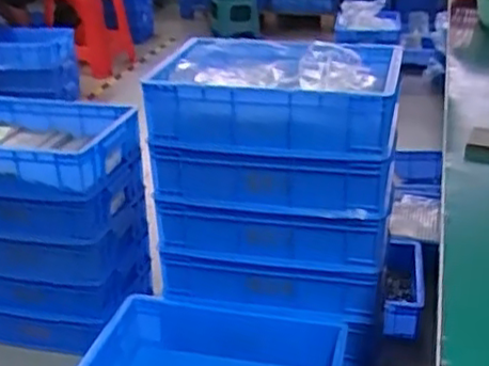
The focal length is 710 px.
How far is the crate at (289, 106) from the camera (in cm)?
124.2
